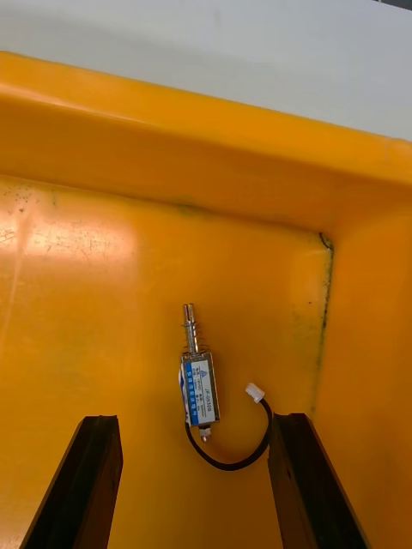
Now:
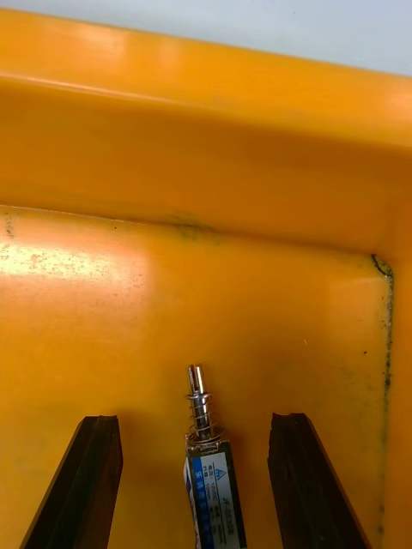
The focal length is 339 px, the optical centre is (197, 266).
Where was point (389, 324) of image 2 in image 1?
[328, 283]
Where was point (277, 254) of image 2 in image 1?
[251, 229]
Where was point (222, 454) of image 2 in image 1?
[206, 361]
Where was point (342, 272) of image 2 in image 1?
[297, 245]
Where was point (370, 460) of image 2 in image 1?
[308, 376]
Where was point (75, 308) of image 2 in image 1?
[103, 262]
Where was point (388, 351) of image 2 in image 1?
[326, 302]
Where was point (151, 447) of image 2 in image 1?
[155, 361]
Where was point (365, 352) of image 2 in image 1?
[309, 303]
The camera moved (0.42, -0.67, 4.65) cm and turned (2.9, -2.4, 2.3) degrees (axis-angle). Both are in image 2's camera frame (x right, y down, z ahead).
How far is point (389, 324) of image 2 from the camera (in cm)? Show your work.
In image 1: (328, 283)
Lens distortion: small
With the camera's turn undone = (328, 283) rotated by (-2.9, 2.4, -2.3) degrees = (346, 295)
Shift in x = 346 - 389 = -43 px
Pixels from centre = 346 - 197 = 149 px
Depth = (focal length × move right - pixels from centre × move ahead) / shift = (339 × 0.42 - 149 × 4.65) / (-43) = (142.38 - 692.85) / (-43) = -550.47 / (-43) = 12.8 cm
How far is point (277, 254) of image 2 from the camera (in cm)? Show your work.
In image 1: (251, 229)
Lens distortion: small
With the camera's turn undone = (251, 229) rotated by (-2.9, 2.4, -2.3) degrees = (264, 244)
Shift in x = 264 - 277 = -13 px
Pixels from centre = 264 - 197 = 67 px
Depth = (focal length × move right - pixels from centre × move ahead) / shift = (339 × 0.42 - 67 × 4.65) / (-13) = (142.38 - 311.55) / (-13) = -169.17 / (-13) = 13.0 cm
